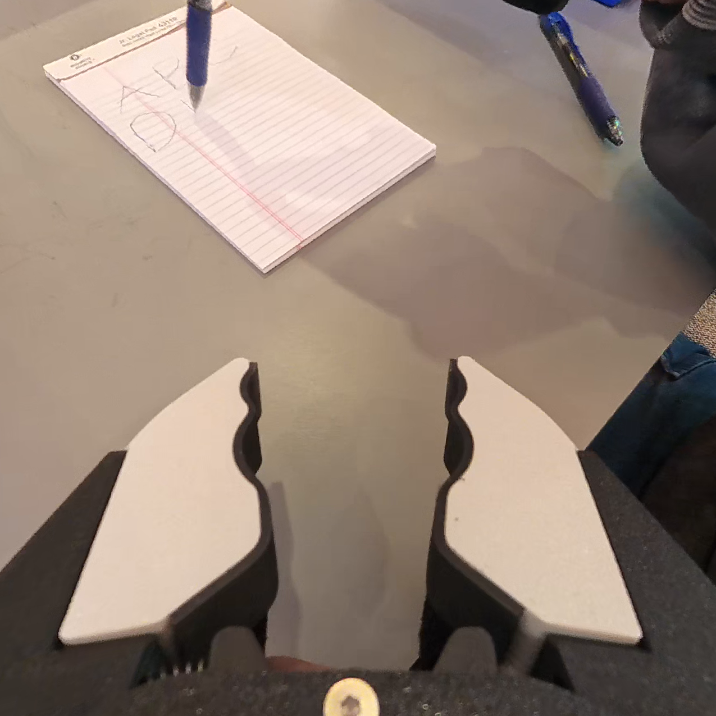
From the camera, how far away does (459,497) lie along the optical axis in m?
0.08

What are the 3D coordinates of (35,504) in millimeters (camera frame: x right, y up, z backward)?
(-123, -57, -168)

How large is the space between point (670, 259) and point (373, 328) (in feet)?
0.53

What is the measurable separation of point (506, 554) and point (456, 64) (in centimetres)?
33.3

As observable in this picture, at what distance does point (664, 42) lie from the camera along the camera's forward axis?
18.7 cm

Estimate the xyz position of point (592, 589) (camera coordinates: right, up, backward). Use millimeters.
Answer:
(34, -34, -62)

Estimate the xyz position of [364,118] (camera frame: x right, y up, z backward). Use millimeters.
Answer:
(3, 139, -281)

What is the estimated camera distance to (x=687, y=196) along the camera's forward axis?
0.21 metres

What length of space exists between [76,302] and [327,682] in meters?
0.22

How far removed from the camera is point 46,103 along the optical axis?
27.9cm

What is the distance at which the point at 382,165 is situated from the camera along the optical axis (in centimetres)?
26.2

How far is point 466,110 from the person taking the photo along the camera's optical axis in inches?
11.48

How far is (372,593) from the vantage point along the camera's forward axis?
0.516ft

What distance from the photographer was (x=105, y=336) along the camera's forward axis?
205 millimetres

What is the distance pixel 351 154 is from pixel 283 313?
11.1 cm

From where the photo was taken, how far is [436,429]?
19.0 centimetres
